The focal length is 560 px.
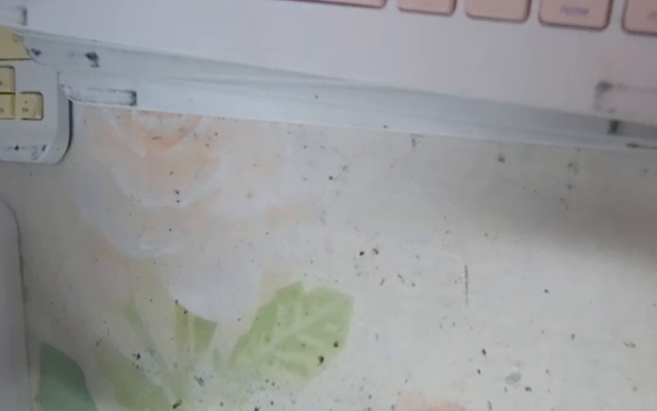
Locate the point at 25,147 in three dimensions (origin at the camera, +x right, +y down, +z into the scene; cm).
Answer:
(-10.8, -2.0, 25.7)

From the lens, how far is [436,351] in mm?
162

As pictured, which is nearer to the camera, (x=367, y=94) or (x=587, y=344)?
(x=587, y=344)

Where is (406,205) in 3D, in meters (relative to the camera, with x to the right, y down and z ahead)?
(0.024, 0.000, 0.166)

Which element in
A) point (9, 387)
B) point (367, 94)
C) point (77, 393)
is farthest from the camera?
point (9, 387)

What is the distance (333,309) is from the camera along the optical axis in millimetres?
183

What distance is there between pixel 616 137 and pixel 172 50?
0.12 m

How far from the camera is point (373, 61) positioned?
0.14 metres

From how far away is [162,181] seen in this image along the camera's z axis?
224 mm

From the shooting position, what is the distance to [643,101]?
0.10 meters

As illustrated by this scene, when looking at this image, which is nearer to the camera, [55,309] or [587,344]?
[587,344]

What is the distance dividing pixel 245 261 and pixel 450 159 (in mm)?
82

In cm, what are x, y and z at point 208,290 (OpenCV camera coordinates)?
(-3.8, 2.8, 21.4)

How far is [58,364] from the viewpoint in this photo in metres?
0.26

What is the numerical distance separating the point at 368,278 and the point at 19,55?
0.16m

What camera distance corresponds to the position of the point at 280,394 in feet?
0.65

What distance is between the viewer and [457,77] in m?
0.12

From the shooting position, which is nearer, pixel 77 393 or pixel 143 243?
pixel 143 243

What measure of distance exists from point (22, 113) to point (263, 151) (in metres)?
0.11

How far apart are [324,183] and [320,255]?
0.02 meters

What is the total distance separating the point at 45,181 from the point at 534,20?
21.2 cm

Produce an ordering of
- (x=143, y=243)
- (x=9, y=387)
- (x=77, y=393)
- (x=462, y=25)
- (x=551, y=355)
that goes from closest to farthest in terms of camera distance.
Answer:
1. (x=462, y=25)
2. (x=551, y=355)
3. (x=143, y=243)
4. (x=77, y=393)
5. (x=9, y=387)

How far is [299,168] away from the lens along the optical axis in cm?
18.8
